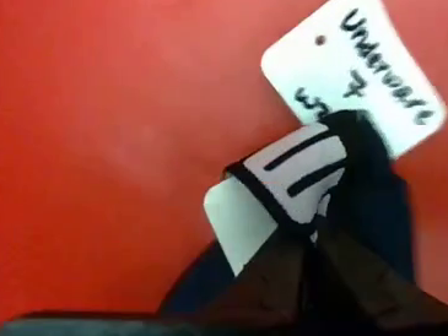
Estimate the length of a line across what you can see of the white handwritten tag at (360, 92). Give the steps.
True span ≈ 4.5 cm
Endpoints: (310, 16), (402, 154)
Span in the image = √((402 − 310)² + (154 − 16)²) = 166 px
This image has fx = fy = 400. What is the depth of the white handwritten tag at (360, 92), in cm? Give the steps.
Distance from the camera = focal length × true span ÷ span in the image = 400 × 4.5 ÷ 166 = 10.8 cm
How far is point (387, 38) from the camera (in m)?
0.10
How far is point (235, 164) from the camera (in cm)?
10.3
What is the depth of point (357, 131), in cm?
10.7
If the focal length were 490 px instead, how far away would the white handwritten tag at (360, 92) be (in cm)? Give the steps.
Distance from the camera = focal length × true span ÷ span in the image = 490 × 4.5 ÷ 166 = 13.3 cm
